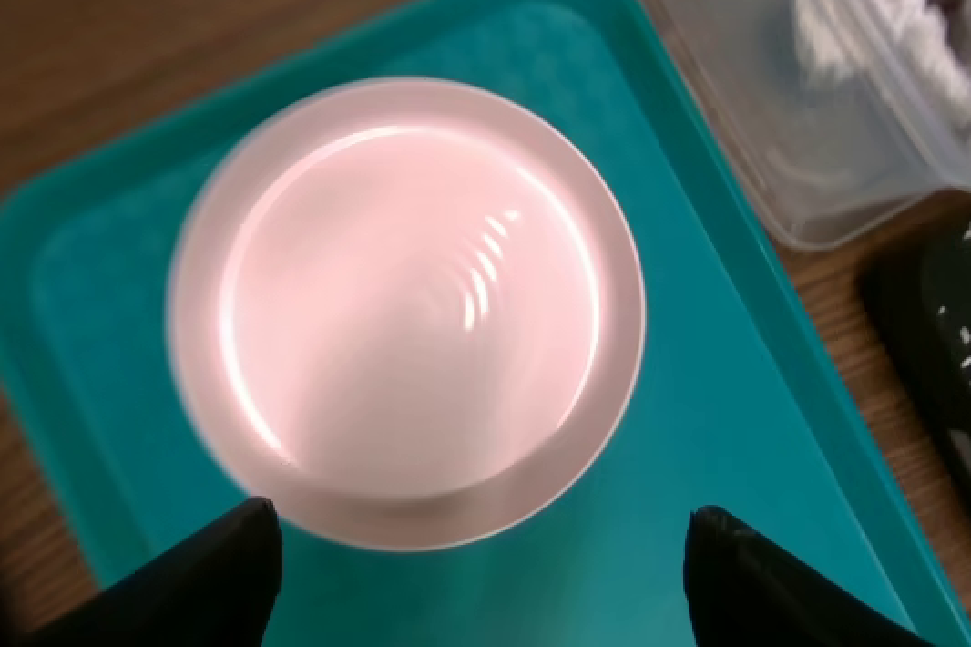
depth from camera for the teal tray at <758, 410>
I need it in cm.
It's about 26.0 centimetres away.
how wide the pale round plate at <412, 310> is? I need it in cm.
The pale round plate at <412, 310>: about 19.2 centimetres.
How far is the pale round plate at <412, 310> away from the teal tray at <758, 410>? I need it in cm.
The distance is about 15.8 centimetres.
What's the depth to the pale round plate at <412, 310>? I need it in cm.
24.7 centimetres, roughly.
